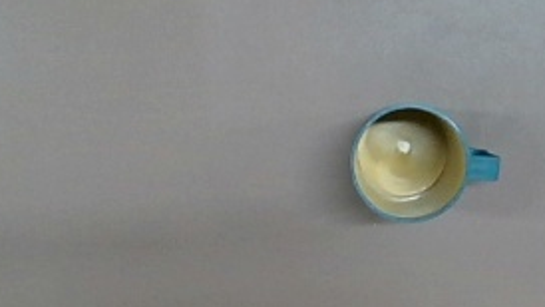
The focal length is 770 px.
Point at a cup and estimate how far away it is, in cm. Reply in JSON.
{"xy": [416, 164], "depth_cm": 61.5}
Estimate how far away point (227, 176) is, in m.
0.631
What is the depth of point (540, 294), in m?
0.644
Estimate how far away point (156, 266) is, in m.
0.649
